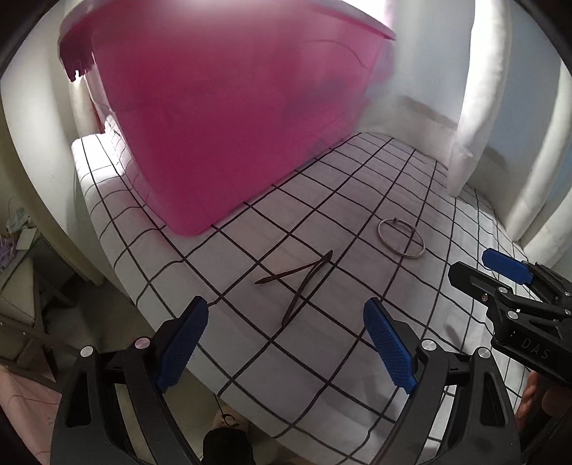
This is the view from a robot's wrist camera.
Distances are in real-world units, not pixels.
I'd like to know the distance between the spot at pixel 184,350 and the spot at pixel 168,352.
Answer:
1.2 centimetres.
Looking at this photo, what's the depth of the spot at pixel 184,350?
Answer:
7.9 centimetres.
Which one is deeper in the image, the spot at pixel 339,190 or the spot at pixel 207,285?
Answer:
The spot at pixel 339,190.
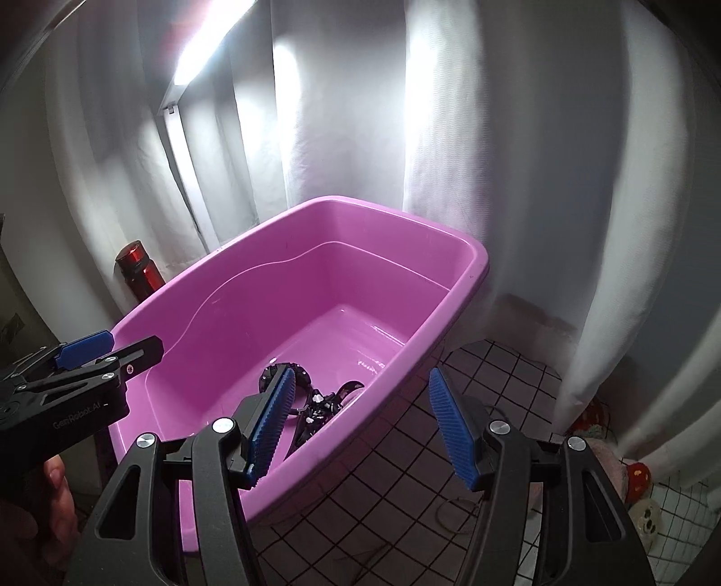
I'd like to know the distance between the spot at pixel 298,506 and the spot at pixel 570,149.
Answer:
46.6 centimetres.
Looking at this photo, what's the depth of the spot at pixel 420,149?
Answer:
25.3 centimetres.
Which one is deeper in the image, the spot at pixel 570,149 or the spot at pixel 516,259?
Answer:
The spot at pixel 516,259.
